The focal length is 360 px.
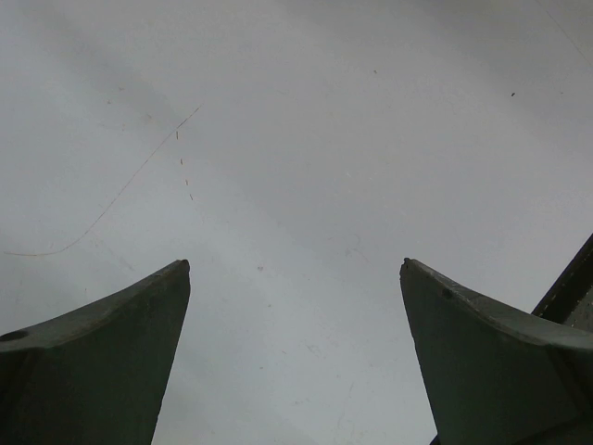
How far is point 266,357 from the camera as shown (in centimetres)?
26.7

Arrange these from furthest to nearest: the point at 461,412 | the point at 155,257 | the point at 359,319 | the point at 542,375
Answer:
1. the point at 359,319
2. the point at 155,257
3. the point at 461,412
4. the point at 542,375

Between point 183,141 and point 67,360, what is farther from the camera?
point 183,141

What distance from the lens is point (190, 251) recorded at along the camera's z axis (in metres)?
0.26

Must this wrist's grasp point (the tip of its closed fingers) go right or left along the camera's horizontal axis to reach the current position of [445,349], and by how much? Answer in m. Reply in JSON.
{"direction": "right", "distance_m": 0.044}

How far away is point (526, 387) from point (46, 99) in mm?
308

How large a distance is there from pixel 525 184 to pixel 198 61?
0.935ft

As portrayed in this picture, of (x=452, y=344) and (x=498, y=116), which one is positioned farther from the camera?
(x=498, y=116)

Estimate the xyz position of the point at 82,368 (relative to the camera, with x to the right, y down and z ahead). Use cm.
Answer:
(-4.6, 3.1, 7.6)

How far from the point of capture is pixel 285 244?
10.72 inches

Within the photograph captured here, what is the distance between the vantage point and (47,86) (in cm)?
25.0

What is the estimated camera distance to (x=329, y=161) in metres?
0.28

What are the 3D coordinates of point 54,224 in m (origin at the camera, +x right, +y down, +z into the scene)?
(-0.169, 0.000, 0.247)

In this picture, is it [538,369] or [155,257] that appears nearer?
[538,369]

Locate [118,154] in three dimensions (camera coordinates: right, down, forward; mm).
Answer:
(-129, -50, 256)

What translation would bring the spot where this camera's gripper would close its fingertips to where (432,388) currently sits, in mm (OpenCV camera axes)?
(44, 35, -34)

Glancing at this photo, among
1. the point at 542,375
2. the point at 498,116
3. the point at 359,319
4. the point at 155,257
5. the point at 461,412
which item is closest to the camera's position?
the point at 542,375

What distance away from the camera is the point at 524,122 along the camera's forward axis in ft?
1.01

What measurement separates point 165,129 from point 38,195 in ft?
0.32

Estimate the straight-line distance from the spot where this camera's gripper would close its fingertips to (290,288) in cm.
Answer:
12.6

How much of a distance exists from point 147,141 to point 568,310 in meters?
0.37

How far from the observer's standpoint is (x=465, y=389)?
3.62 inches

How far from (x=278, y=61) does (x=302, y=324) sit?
0.658ft

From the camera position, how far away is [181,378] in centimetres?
25.7

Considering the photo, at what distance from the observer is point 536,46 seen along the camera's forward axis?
0.31 metres

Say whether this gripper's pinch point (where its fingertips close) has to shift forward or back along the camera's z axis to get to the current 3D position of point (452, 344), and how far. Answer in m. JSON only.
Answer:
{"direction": "back", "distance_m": 0.050}

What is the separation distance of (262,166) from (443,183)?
5.80 inches
